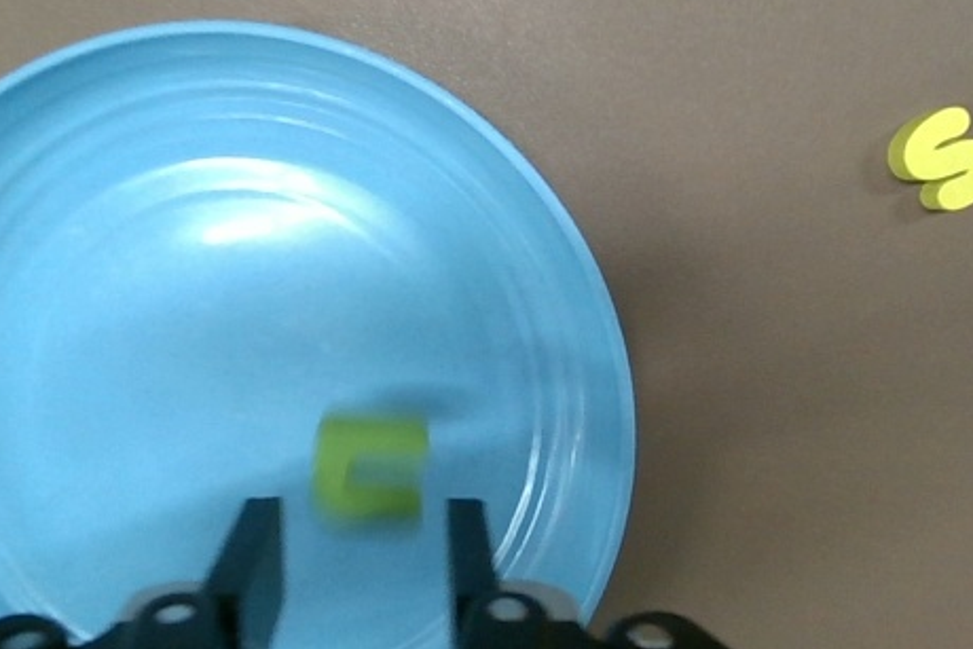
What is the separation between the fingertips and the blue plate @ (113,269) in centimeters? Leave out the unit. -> 9.9
